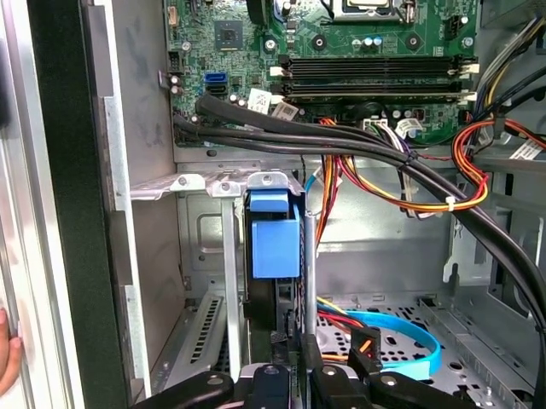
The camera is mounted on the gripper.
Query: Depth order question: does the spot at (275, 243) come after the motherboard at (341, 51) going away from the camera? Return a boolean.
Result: False
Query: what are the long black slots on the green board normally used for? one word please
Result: memory
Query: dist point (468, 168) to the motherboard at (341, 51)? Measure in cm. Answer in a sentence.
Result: A straight line from point (468, 168) to the motherboard at (341, 51) would be 13.2 cm long.
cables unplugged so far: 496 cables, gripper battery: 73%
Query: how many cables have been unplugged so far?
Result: 496 cables
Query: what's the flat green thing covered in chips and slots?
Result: a computer motherboard
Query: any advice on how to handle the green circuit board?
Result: hold it by the edges
